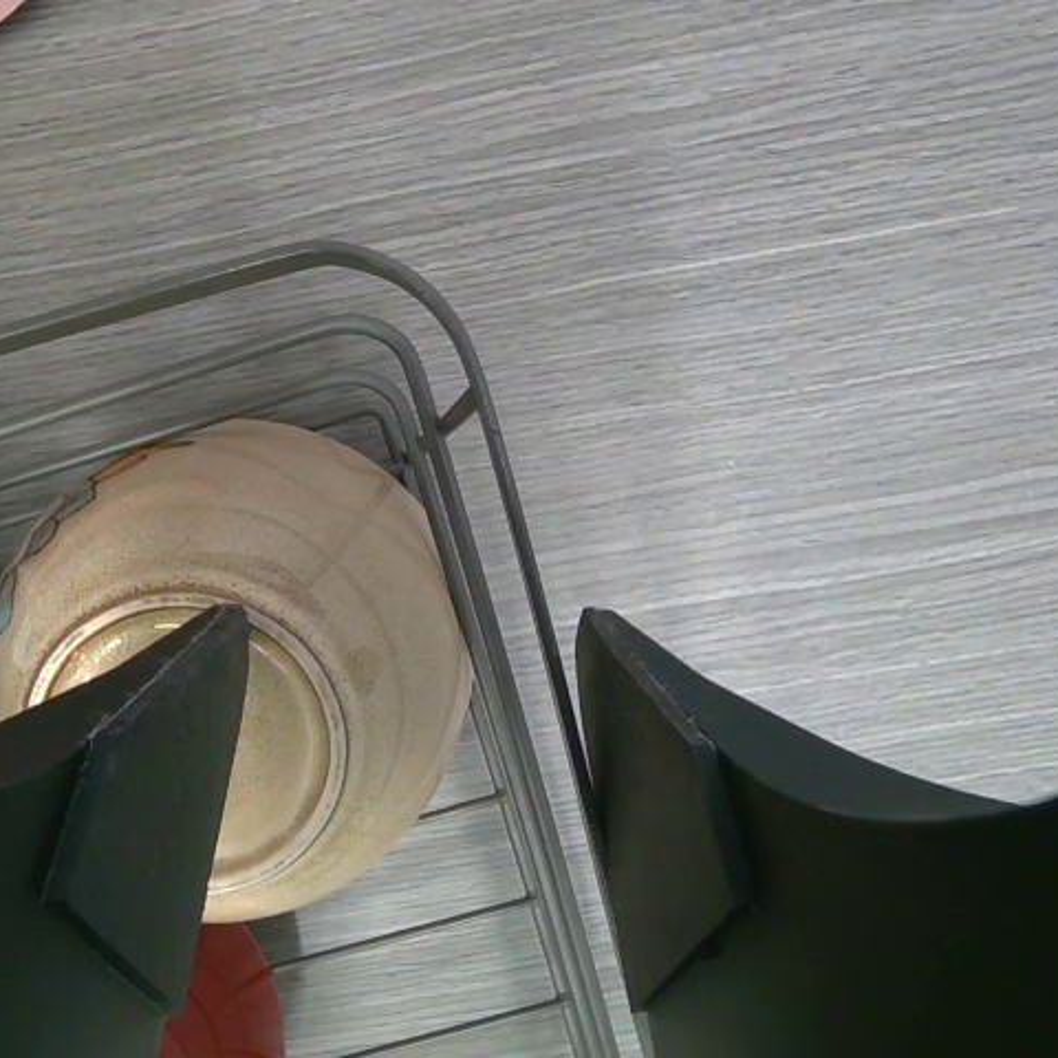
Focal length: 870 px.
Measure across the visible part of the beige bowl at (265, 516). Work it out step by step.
Real size ~ 9.1 cm
Opposite edges: (66, 496), (421, 806)
Size in pixels = sqrt((421 - 66)**2 + (806 - 496)**2) = 471 px
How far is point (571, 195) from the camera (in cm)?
22.7
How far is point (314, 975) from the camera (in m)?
0.254
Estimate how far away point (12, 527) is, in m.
0.239
